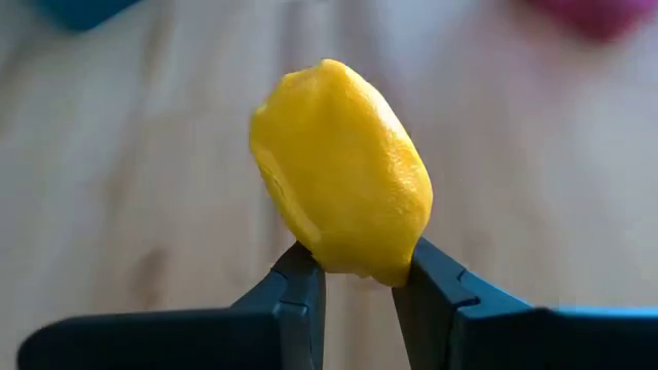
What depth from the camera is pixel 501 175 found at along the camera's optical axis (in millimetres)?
211

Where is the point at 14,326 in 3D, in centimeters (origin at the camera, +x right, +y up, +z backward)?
(-17.2, -7.5, -17.8)

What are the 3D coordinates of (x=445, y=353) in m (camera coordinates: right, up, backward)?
(0.021, -0.032, -0.064)

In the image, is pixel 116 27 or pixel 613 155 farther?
pixel 116 27

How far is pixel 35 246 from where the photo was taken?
194 millimetres

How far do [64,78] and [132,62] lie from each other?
48mm

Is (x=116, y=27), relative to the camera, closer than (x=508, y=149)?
No

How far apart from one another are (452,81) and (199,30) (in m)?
0.19

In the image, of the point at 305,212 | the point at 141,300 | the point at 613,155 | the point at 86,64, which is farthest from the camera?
the point at 86,64

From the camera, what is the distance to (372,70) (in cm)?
24.1

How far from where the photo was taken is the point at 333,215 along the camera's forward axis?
3.05 inches

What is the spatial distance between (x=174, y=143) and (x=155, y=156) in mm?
14

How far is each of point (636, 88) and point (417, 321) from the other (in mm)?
270

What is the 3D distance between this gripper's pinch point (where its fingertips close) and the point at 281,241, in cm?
9.7

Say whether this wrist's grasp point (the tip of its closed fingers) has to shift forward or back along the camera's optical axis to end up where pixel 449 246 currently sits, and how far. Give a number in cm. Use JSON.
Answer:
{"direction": "forward", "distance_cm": 8.5}

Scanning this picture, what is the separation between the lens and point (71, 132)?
222mm

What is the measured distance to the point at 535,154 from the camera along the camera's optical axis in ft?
0.71

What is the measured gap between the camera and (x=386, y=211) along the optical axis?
7.5cm

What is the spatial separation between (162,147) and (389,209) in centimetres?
19.2

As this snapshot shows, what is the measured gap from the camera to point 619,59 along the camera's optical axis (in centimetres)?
24.5

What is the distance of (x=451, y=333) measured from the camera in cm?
6.1

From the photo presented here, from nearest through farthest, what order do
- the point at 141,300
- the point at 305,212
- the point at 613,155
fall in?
the point at 305,212, the point at 141,300, the point at 613,155

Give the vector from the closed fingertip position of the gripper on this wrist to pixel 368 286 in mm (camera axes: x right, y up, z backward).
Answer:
(8, -37, -77)

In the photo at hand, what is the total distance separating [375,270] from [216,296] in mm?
135

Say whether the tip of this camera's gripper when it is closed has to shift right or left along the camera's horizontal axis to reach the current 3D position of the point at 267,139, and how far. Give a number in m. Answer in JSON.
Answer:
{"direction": "left", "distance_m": 0.028}

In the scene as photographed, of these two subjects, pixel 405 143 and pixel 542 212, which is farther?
pixel 542 212

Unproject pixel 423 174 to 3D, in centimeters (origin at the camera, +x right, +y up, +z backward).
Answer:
(2.1, 0.3, -8.0)
